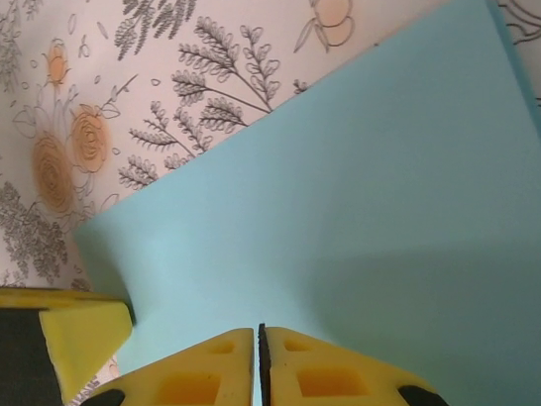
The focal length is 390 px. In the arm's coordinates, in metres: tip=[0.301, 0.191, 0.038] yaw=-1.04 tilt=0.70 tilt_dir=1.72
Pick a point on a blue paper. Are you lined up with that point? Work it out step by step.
Blue paper: at (384, 221)
Spot straight below the gripper: (313, 303)
Offset right in the picture: about 0.019 m
Offset up in the picture: about 0.028 m
Picture right, in the arm's axes = (cos(yaw), sin(yaw)) = (cos(-1.04), sin(-1.04)) = (0.506, -0.862)
Picture up, in the arm's axes = (-sin(yaw), cos(yaw)) = (0.862, 0.506)
Move = offset right * picture right + offset up * picture up = 0.019 * (0.506, -0.862) + 0.028 * (0.862, 0.506) = (0.034, -0.002) m
Target = tip + move = (0.301, 0.191) + (0.034, -0.002) = (0.335, 0.189) m
Length of the move = sqrt(0.034^2 + (-0.002)^2) = 0.034 m
Lined up (within 0.02 m)? 0.034 >= 0.02, so no
